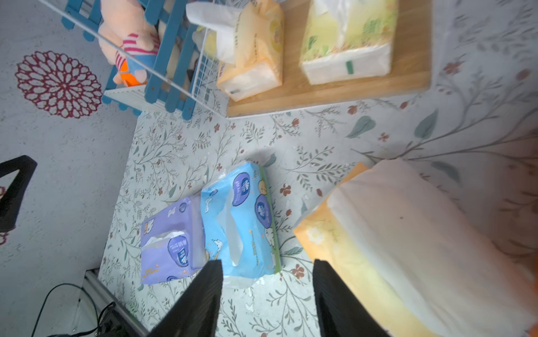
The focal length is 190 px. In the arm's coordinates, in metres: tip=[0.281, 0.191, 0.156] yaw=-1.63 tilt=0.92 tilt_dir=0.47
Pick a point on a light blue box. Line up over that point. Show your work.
Light blue box: at (241, 222)
Going straight down, the gripper lands at: (324, 253)
Offset right in the picture: about -0.106 m
Offset up in the picture: about 0.025 m
Picture right, in the arm's axes = (cos(yaw), sin(yaw)) = (cos(-1.63), sin(-1.63)) = (-0.059, -0.998)
Picture up, in the arm's axes = (-sin(yaw), cos(yaw)) = (0.998, -0.059)
Move = offset right * picture right + offset up * picture up = -0.106 * (-0.059, -0.998) + 0.025 * (0.998, -0.059) = (0.031, 0.104) m
Goal = tip + move = (0.281, 0.191) + (0.031, 0.104) = (0.312, 0.295) m
Length of the move = sqrt(0.031^2 + 0.104^2) = 0.109 m
Lined up already (within 0.02 m)? 0.109 >= 0.02, so no
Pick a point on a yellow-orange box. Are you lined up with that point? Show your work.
Yellow-orange box: at (378, 233)
Going straight down, the gripper lands at: (324, 253)
Offset right in the picture: about 0.045 m
Offset up in the picture: about 0.017 m
Picture right, in the arm's axes = (cos(yaw), sin(yaw)) = (cos(-1.63), sin(-1.63)) = (-0.059, -0.998)
Picture up, in the arm's axes = (-sin(yaw), cos(yaw)) = (0.998, -0.059)
Move = offset right * picture right + offset up * picture up = 0.045 * (-0.059, -0.998) + 0.017 * (0.998, -0.059) = (0.014, -0.046) m
Goal = tip + move = (0.281, 0.191) + (0.014, -0.046) = (0.295, 0.145) m
Length of the move = sqrt(0.014^2 + (-0.046)^2) = 0.048 m
Lined up (within 0.02 m)? 0.048 >= 0.02, so no
